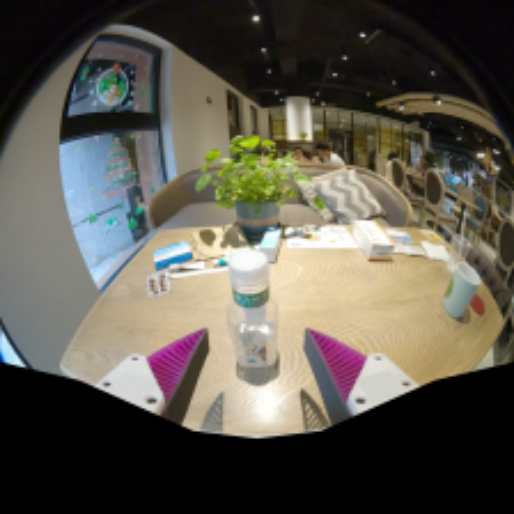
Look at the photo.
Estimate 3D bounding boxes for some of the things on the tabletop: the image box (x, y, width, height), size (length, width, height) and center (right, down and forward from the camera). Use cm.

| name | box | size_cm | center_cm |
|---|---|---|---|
| clear plastic bottle | [227, 250, 51, 117] | [5.4, 4.1, 16.1] | [-0.5, 7.8, 22.2] |

